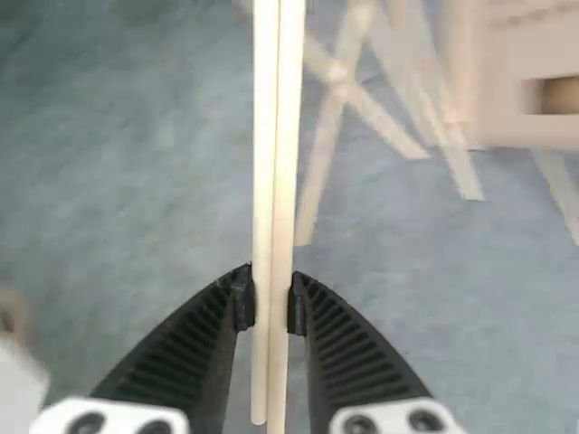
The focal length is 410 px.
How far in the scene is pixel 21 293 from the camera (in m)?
0.224

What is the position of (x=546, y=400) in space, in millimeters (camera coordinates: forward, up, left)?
(443, -200, -271)

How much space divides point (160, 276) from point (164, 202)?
0.150ft

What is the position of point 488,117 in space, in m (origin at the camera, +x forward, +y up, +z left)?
(0.291, 0.071, -0.135)

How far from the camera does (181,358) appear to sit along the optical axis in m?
0.091

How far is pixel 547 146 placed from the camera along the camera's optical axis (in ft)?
0.846

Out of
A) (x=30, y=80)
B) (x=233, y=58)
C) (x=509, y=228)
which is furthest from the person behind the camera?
(x=509, y=228)

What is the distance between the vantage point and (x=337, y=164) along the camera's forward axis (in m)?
0.278

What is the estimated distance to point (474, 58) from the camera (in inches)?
11.25

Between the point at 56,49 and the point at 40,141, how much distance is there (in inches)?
1.86

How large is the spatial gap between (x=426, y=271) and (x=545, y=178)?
142mm

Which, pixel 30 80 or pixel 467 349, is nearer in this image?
pixel 30 80

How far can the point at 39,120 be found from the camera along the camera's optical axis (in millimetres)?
210

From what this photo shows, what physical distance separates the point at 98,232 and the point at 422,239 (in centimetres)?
22.9

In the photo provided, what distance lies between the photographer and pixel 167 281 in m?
0.253

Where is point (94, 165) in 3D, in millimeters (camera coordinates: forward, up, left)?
(224, 29, 111)

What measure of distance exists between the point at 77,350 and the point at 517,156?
13.82 inches

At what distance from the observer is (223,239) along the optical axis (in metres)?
0.260

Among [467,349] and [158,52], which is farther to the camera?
[467,349]

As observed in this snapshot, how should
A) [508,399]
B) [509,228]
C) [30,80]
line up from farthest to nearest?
1. [508,399]
2. [509,228]
3. [30,80]

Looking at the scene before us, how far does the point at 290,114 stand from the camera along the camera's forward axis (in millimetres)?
104

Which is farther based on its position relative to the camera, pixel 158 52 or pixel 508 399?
pixel 508 399

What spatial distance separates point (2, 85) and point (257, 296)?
179 millimetres
